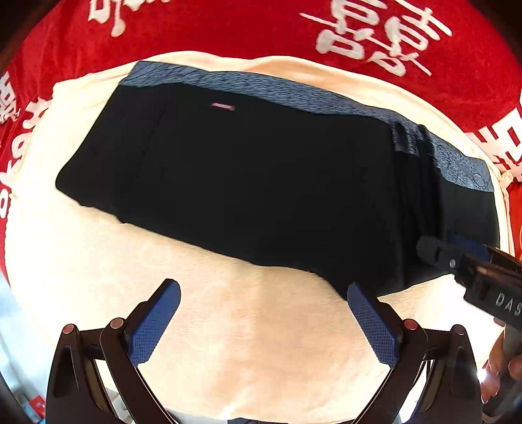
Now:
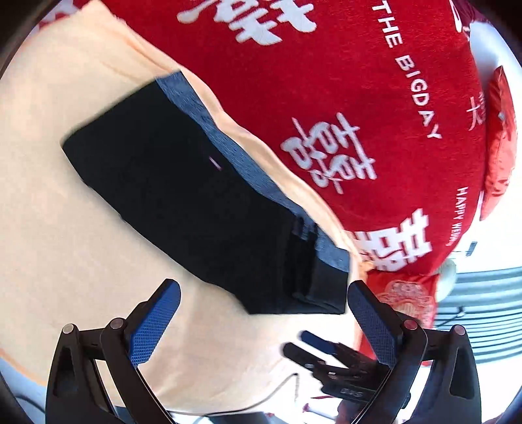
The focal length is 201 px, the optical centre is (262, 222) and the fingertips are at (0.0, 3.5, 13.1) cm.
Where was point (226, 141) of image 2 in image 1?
[225, 76]
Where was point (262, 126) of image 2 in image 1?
[275, 43]
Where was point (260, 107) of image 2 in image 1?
[253, 27]
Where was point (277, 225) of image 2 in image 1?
[367, 145]
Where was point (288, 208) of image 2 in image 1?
[371, 115]
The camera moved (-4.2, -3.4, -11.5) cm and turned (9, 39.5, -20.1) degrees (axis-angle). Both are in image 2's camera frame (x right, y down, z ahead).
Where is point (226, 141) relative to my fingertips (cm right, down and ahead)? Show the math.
Same point in image 1: (225, 76)
Lens distortion: too large to triangulate
Depth by eye ~ 28.2 cm
Right of the camera ~ -5.5 cm
Down from the camera ~ -12.3 cm
Offset = (right, down, depth) - fingertips = (-5.5, -12.3, 28.2) - (0.0, 3.5, 13.1) = (-5.5, -15.8, 15.1) cm
If I closed now, would that point be between the fingertips? no
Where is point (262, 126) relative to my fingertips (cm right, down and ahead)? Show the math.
Same point in image 1: (275, 43)
Lens distortion: too large to triangulate
Depth by eye ~ 31.4 cm
Right of the camera ~ -0.1 cm
Down from the camera ~ -16.2 cm
Offset = (right, down, depth) - fingertips = (-0.1, -16.2, 31.4) - (0.0, 3.5, 13.1) = (-0.1, -19.7, 18.3) cm
If I closed now, would that point be between the fingertips? no
